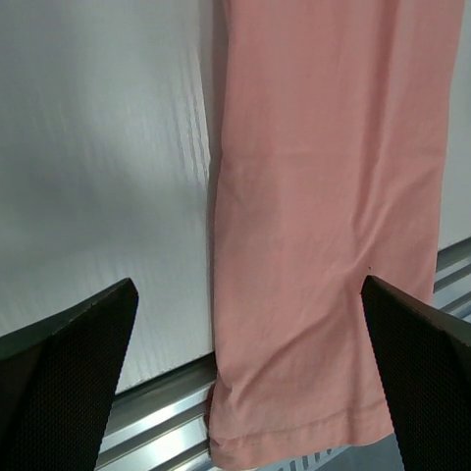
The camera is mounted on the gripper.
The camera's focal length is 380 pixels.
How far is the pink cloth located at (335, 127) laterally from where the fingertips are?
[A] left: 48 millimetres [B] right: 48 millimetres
B
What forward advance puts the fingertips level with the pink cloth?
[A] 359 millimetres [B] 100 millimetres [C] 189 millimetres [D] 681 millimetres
B
